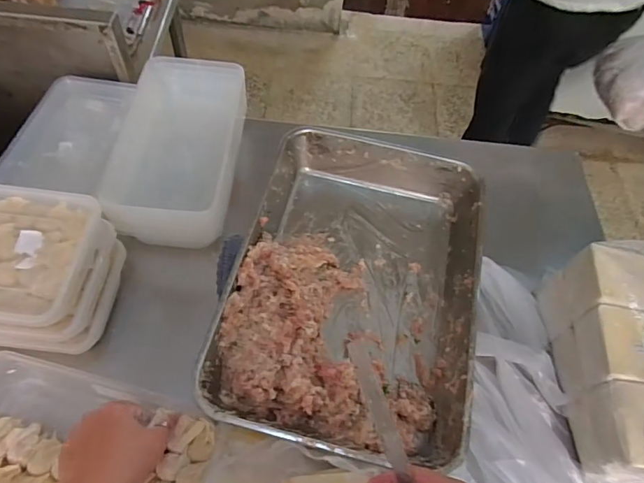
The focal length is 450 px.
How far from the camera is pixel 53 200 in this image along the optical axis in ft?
1.861

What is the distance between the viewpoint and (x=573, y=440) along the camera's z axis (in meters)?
0.619

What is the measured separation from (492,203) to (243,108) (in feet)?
1.954

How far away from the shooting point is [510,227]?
0.998 meters

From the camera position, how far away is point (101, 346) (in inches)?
26.14

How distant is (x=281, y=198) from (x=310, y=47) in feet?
7.165

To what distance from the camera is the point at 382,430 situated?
1.367 feet

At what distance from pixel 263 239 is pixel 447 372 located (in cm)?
32.4

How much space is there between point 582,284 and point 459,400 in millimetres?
239

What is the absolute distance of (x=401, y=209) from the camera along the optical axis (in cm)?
79.2

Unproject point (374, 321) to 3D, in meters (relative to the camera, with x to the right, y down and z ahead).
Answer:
(0.080, 0.122, 0.684)

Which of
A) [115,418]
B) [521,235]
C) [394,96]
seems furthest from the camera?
[394,96]

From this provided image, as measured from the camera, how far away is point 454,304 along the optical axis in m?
0.671

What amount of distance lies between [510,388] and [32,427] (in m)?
0.626

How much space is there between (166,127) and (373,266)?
1.407 feet

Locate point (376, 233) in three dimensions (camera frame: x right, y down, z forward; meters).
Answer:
(0.092, -0.014, 0.767)

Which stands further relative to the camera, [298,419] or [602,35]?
[602,35]

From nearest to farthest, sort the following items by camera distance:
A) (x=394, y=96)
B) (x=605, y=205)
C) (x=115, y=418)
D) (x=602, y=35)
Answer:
1. (x=115, y=418)
2. (x=602, y=35)
3. (x=605, y=205)
4. (x=394, y=96)

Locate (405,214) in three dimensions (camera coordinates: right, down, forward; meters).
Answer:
(0.146, -0.046, 0.792)

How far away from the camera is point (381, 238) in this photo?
76.0 centimetres

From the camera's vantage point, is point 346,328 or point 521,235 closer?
point 346,328

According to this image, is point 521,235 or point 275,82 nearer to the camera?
point 521,235

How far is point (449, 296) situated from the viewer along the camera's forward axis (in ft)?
2.280
